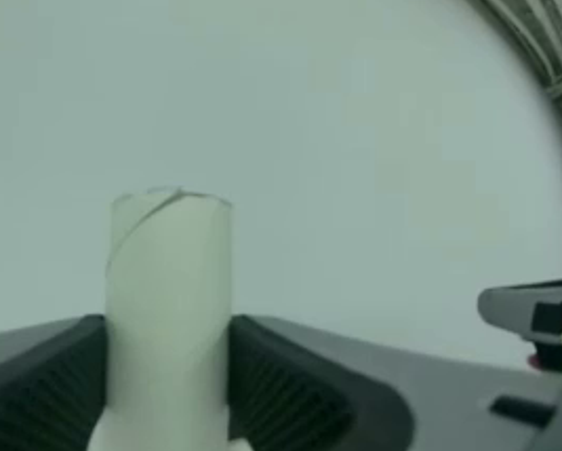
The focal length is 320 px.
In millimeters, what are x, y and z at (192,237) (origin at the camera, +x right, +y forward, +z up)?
(-29, 103, -4)

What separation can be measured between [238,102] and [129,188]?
7.41 inches

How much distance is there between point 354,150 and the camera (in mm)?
516

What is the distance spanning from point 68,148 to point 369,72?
0.569 meters

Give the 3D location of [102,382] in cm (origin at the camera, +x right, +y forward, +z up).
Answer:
(-6.0, 10.0, -6.0)

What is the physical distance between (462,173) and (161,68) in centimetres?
73.8

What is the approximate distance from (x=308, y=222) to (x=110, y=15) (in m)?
0.366

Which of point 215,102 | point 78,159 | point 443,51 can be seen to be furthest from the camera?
point 443,51

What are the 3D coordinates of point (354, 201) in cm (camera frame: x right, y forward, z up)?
(11.0, 49.3, 3.4)

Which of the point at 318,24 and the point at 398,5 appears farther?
the point at 398,5

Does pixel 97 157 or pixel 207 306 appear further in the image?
pixel 97 157

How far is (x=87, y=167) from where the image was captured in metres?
0.261

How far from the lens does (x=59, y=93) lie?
247 mm

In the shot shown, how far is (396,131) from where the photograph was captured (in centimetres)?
61.3

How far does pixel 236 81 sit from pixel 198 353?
1.215ft

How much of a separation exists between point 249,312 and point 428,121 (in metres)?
0.611

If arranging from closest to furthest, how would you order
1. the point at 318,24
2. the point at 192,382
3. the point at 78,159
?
the point at 192,382 < the point at 78,159 < the point at 318,24

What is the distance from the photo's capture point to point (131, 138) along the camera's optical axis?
0.293 meters

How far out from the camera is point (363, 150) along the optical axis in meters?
0.530

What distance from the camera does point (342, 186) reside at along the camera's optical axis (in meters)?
0.480

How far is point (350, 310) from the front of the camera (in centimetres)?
45.4

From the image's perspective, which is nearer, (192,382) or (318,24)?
(192,382)

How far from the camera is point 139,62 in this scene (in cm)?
30.9
